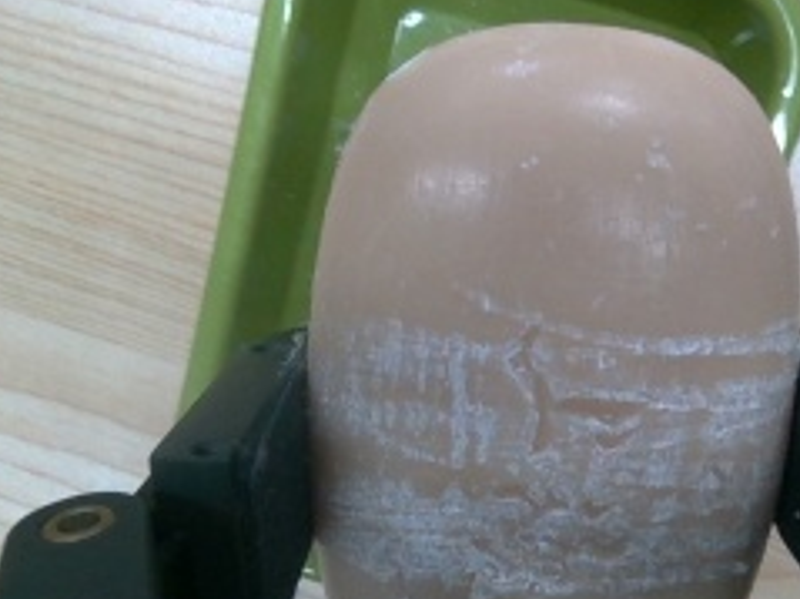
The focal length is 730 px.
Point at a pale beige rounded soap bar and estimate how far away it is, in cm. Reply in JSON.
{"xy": [553, 306], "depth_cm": 7.2}
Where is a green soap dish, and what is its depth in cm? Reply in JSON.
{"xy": [363, 8], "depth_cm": 13.4}
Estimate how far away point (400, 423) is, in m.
0.077
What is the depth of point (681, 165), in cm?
7.3
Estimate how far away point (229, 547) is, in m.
0.068
